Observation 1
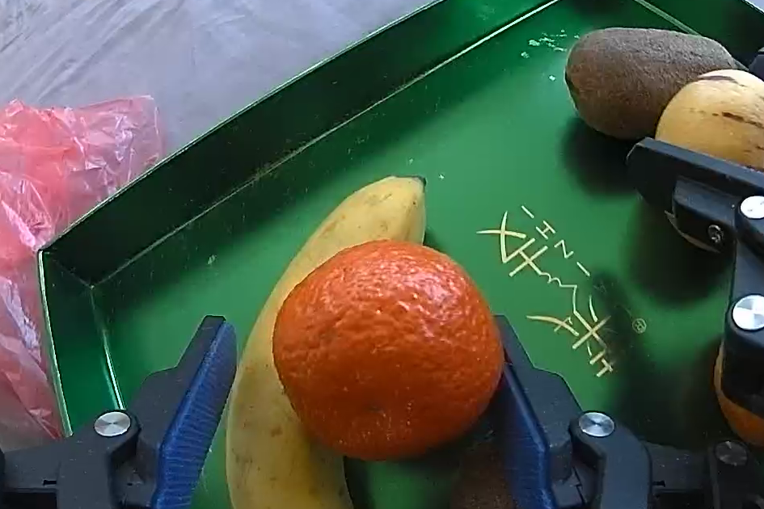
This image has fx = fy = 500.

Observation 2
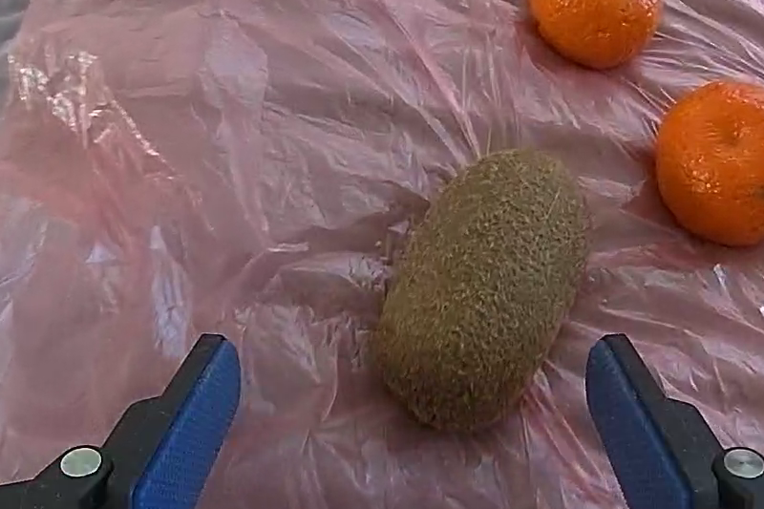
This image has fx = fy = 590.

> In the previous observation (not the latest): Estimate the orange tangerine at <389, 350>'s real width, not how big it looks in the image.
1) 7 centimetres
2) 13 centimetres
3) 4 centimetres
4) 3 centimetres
3
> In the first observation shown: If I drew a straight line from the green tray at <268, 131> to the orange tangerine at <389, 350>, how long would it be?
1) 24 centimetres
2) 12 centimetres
2
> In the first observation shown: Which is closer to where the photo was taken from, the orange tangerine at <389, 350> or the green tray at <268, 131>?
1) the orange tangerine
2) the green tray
1
